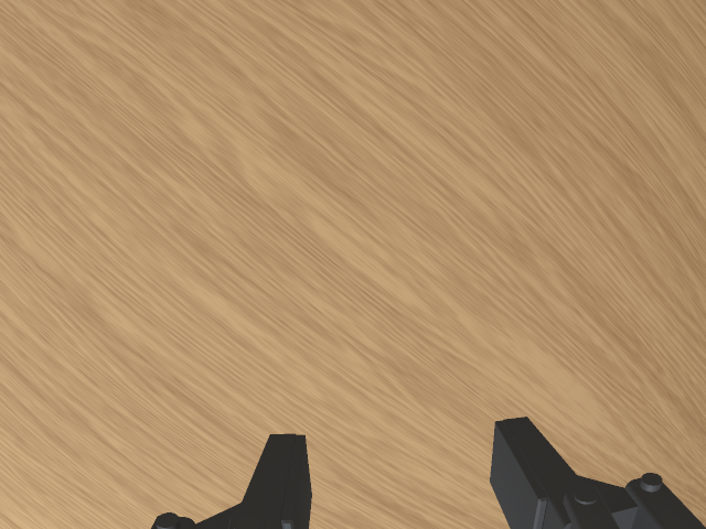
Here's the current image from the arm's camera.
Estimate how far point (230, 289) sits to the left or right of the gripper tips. 6.1 centimeters to the left
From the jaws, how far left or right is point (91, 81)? 12.1 centimeters to the left
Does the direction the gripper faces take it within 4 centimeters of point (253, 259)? Nope
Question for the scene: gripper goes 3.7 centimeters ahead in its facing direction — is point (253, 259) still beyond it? Yep
